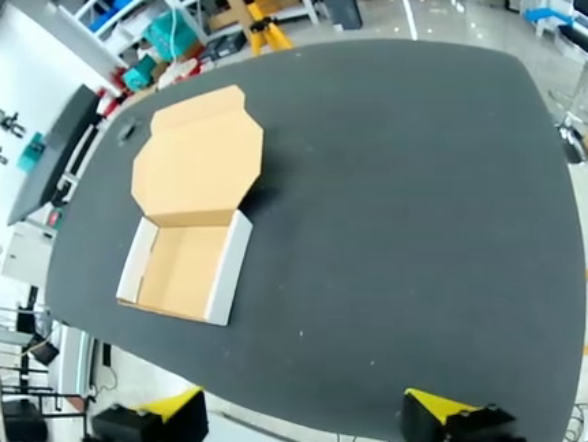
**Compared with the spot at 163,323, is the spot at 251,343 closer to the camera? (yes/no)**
Yes

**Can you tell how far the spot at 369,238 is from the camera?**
Measured from the camera, the spot at 369,238 is 12.9 in away.

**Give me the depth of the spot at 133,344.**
The spot at 133,344 sits 15.2 in from the camera.

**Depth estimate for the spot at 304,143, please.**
Relative to the camera, the spot at 304,143 sits at a depth of 16.9 in.

